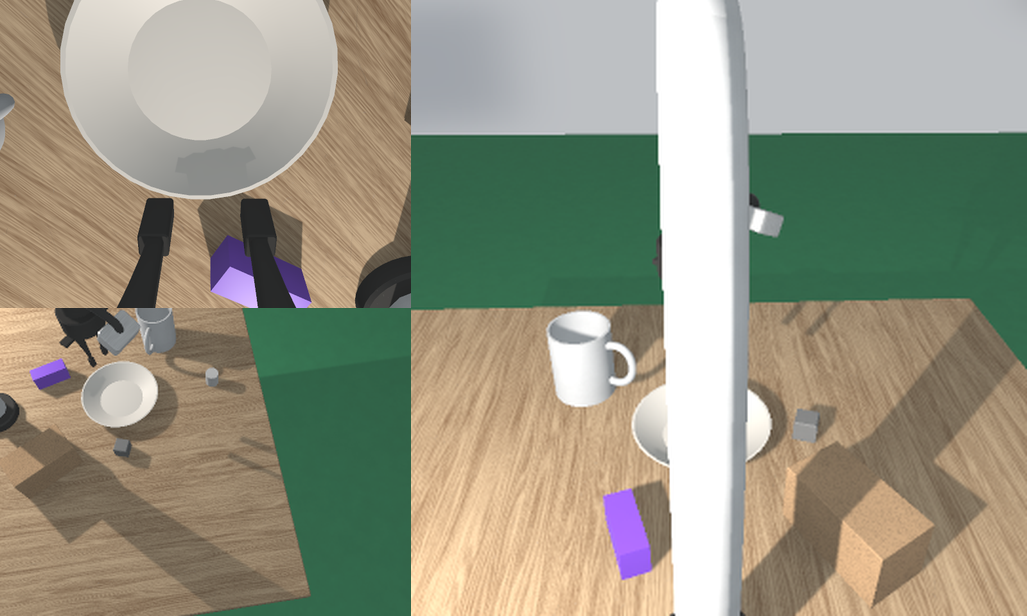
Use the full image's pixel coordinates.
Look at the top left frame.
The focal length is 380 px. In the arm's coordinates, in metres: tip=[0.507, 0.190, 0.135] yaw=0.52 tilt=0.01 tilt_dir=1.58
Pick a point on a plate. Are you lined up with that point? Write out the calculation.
Plate: pixel (199, 88)
Spot straight below the gripper: (207, 94)
Error right in the picture ~ -0.005 m
Error up in the picture ~ 0.004 m
Picture right, in the arm's axes = (cos(yaw), sin(yaw)) = (cos(0.52), sin(0.52)) = (0.868, 0.497)
Picture up, in the arm's axes = (-sin(yaw), cos(yaw)) = (-0.497, 0.868)
Move = error right * picture right + error up * picture up = -0.005 * (0.868, 0.497) + 0.004 * (-0.497, 0.868) = (-0.006, 0.001) m
Target = tip + move = (0.507, 0.190) + (-0.006, 0.001) = (0.501, 0.191) m
Distance to move = sqrt((-0.006)**2 + 0.001**2) = 0.006 m
Lined up (within 0.02 m)? 0.006 < 0.02, so yes
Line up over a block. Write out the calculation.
Block: pixel (240, 276)
Spot straight below the gripper: (207, 94)
Error right in the picture ~ 0.025 m
Error up in the picture ~ -0.130 m
Picture right, in the arm's axes = (cos(yaw), sin(yaw)) = (cos(0.52), sin(0.52)) = (0.868, 0.497)
Picture up, in the arm's axes = (-sin(yaw), cos(yaw)) = (-0.497, 0.868)
Move = error right * picture right + error up * picture up = 0.025 * (0.868, 0.497) + (-0.130) * (-0.497, 0.868) = (0.086, -0.100) m
Target = tip + move = (0.507, 0.190) + (0.086, -0.100) = (0.593, 0.090) m
Distance to move = sqrt(0.086**2 + (-0.100)**2) = 0.132 m
Lined up before the move (within 0.02 m)? 0.132 >= 0.02, so no
